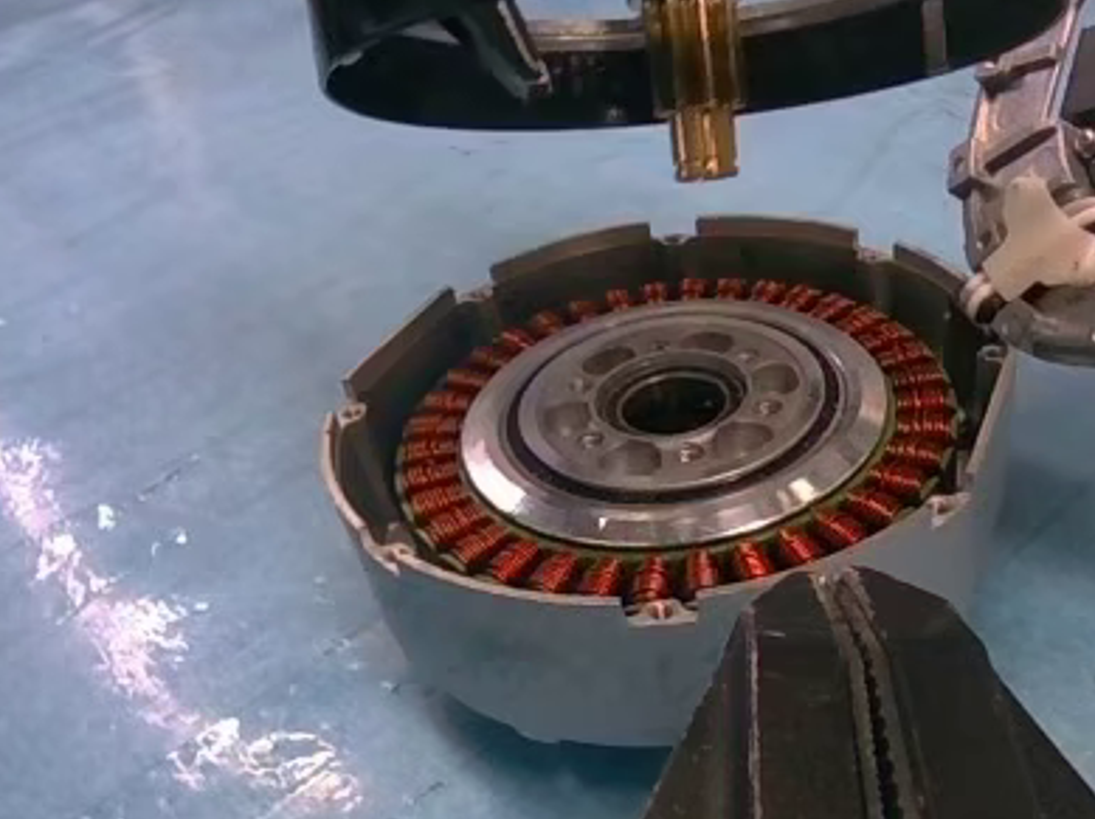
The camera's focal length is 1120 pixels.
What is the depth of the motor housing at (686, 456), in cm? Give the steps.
Actual size ≈ 9.2 cm
Endpoints: (381, 600), (969, 323)
Apparent size = √((969 - 381)² + (600 - 323)²) = 650 px
Distance from the camera = focal length · actual size / apparent size = 1120 · 9.2 / 650 = 15.9 cm
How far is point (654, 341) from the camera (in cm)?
17.3
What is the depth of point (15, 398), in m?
0.246
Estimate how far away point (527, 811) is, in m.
0.144
